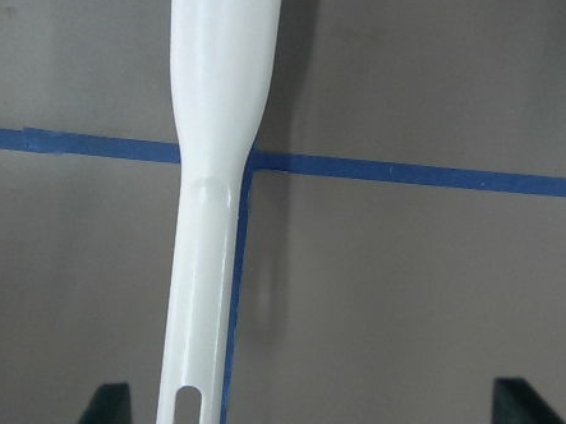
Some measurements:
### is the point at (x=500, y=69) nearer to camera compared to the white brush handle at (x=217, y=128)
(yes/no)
no

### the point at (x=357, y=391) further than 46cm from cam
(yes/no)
no

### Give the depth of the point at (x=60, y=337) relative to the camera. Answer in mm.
308mm

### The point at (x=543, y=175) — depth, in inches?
12in

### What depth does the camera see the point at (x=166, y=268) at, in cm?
30cm

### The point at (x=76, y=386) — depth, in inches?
13in

